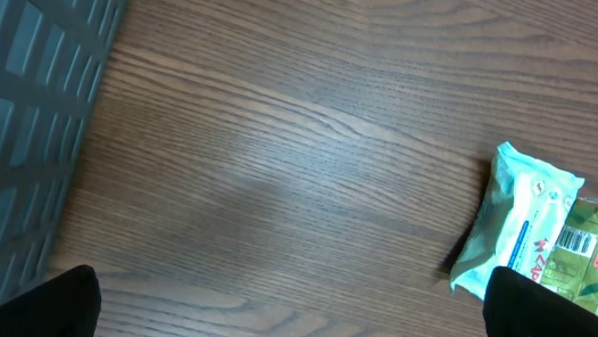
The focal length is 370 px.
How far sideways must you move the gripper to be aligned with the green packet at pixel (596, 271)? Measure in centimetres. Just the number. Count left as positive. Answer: -24.8
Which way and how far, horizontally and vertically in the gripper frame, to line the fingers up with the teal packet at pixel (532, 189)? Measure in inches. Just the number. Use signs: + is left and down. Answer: [-7.5, 2.9]
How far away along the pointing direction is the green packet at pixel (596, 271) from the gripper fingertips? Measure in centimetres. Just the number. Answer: 15.2
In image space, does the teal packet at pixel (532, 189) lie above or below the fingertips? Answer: above
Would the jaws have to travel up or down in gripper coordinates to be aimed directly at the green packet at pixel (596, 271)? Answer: down
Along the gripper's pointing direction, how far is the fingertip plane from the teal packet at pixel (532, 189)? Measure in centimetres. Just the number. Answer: 17.2
